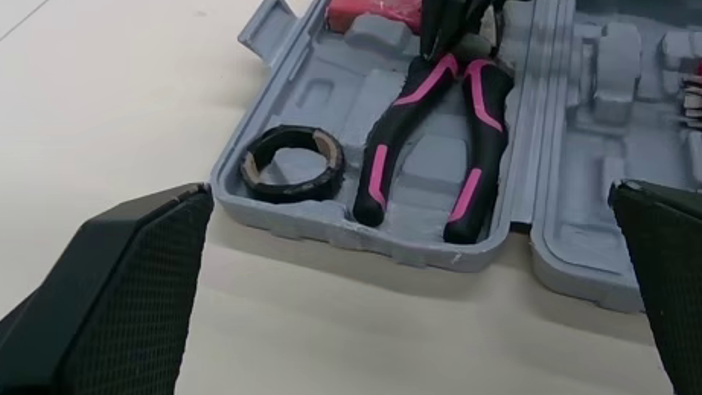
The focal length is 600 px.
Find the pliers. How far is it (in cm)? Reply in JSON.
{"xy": [488, 83], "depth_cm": 27.4}
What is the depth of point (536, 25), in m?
0.305
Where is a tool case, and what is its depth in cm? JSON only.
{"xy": [600, 51], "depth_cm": 28.6}
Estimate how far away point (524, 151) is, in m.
0.248
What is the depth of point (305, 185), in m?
0.238
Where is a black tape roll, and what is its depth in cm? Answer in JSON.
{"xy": [323, 188], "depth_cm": 24.1}
